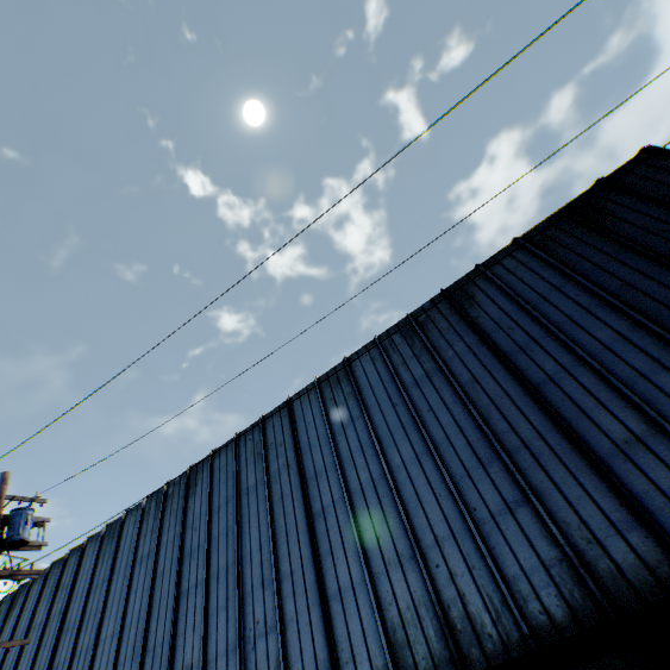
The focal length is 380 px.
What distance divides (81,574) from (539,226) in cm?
2353

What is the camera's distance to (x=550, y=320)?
10654 mm

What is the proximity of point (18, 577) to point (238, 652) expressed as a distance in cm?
588

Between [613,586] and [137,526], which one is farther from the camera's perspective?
[137,526]

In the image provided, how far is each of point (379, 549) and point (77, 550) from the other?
16.9 meters

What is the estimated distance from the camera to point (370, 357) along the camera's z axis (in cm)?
1391

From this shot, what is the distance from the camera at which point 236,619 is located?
1049 centimetres

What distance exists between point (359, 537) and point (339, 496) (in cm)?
137

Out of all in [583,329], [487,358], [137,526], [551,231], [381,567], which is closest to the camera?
[381,567]

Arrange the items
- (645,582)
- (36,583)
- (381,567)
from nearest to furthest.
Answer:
(645,582) < (381,567) < (36,583)

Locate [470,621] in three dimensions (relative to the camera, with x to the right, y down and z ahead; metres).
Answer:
(2.73, 5.81, 7.60)

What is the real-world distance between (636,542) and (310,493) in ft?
26.2

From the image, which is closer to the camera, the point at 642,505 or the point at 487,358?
the point at 642,505

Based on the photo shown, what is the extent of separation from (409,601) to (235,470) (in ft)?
26.8

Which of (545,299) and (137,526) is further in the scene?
(137,526)

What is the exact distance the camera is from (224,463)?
15.2 metres

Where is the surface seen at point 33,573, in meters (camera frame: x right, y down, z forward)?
(-7.45, 5.90, 8.90)

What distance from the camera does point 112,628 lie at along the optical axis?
43.6 feet

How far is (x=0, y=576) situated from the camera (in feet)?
27.5

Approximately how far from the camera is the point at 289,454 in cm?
1337

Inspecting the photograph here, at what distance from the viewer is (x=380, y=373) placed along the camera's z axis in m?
13.2

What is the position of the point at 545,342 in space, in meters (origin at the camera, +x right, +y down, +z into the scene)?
(5.57, 0.22, 10.35)

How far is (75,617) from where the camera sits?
14913 millimetres
